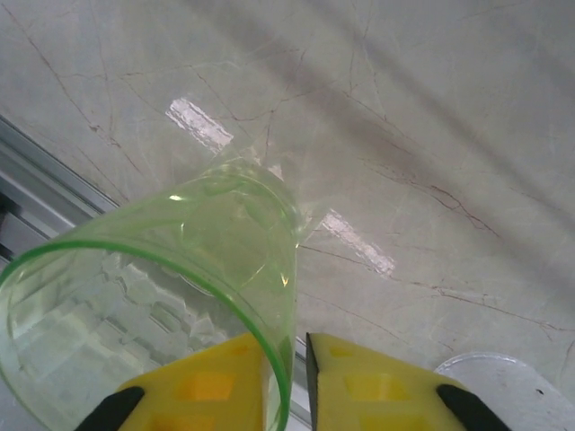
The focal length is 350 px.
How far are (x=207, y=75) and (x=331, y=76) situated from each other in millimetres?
45

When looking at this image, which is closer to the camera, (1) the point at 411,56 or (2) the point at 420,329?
(1) the point at 411,56

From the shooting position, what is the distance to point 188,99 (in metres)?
0.13

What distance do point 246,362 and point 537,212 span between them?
0.11 metres

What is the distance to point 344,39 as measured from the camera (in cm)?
11.4

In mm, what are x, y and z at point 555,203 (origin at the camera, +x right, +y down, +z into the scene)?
(94, -5, 121)

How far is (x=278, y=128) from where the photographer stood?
13.0 cm

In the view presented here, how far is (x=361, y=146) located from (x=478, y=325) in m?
0.09

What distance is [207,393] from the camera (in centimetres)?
7.2

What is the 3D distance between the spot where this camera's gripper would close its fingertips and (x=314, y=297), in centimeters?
6.4

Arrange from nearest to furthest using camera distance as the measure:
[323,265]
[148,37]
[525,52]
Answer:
[525,52]
[148,37]
[323,265]

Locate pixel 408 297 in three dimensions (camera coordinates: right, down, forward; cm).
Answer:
(5.2, 3.4, 14.7)

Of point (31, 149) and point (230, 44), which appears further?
point (31, 149)

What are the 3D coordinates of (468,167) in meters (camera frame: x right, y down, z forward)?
(0.064, -0.017, 0.122)

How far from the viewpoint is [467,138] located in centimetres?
11.9

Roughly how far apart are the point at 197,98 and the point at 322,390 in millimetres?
109

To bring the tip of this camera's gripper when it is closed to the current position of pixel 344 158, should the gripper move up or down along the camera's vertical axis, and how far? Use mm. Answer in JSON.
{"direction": "up", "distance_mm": 56}

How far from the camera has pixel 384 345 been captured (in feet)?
0.52

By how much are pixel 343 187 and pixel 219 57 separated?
65 mm

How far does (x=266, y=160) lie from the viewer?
13.6 cm

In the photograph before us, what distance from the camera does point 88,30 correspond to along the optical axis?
0.426ft

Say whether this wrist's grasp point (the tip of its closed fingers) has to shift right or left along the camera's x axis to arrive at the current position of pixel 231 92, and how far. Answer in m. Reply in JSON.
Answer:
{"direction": "left", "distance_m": 0.020}

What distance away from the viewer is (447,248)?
13.5cm

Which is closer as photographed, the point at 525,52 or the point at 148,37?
the point at 525,52

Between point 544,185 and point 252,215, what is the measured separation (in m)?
0.10

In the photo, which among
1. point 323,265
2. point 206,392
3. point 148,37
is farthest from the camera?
point 323,265

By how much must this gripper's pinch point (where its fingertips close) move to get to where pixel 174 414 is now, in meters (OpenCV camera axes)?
(-0.019, -0.003, -0.036)
